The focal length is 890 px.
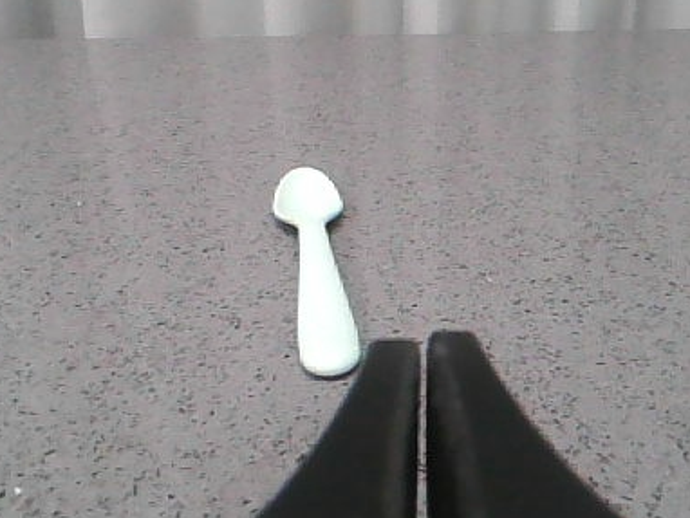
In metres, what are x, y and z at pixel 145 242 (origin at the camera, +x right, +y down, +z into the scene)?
(-0.090, -0.008, 0.417)

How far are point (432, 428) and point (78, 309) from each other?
0.289 metres

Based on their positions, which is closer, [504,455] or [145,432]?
[504,455]

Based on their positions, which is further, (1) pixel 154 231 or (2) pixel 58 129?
(2) pixel 58 129

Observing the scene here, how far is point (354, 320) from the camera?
35.1cm

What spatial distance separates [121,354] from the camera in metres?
0.340

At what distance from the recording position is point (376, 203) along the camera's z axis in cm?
44.8

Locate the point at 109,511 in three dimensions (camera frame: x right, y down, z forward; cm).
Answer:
(-6.7, 7.1, 27.2)

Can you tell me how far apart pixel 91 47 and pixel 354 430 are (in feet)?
2.230

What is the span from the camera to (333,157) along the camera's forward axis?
502mm

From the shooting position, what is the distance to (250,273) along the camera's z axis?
1.271 ft

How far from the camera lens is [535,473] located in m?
0.084

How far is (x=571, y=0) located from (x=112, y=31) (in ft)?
1.264

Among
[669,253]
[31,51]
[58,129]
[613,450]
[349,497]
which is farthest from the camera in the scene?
[31,51]

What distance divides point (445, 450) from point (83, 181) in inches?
16.43

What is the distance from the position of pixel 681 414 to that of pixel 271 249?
0.190m

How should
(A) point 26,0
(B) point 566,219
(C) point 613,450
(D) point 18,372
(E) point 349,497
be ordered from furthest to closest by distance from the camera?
(A) point 26,0 > (B) point 566,219 > (D) point 18,372 > (C) point 613,450 > (E) point 349,497

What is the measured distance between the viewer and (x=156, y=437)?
299 mm

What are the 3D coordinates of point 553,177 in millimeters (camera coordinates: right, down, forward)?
(112, -43, 471)

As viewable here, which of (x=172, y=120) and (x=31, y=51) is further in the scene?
(x=31, y=51)

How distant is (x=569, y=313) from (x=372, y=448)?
0.910ft

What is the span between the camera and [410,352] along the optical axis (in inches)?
4.44

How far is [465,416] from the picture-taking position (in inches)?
3.74
